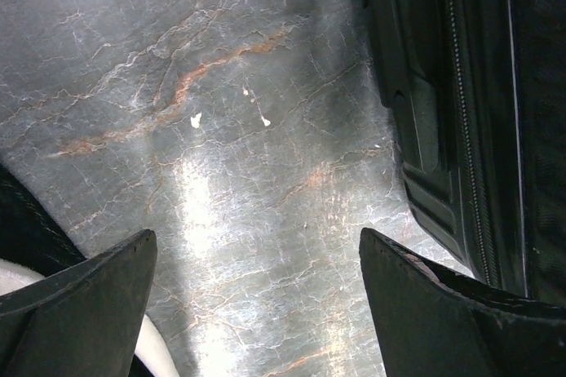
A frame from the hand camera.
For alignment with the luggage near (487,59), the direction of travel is right.
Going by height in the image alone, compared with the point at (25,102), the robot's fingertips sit lower.
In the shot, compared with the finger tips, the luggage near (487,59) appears higher.
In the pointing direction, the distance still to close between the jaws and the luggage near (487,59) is 37 mm.
